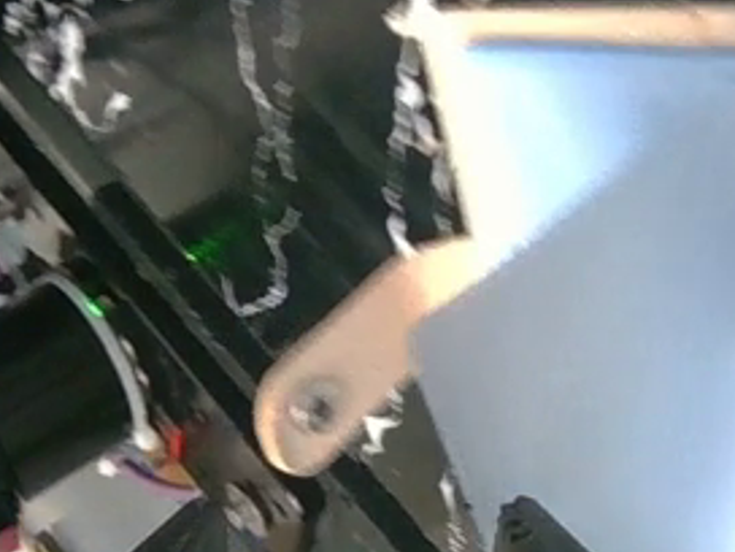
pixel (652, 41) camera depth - 16.1 cm
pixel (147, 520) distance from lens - 54.1 cm
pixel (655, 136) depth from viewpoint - 16.5 cm
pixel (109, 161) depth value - 35.3 cm
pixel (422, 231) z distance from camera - 23.2 cm
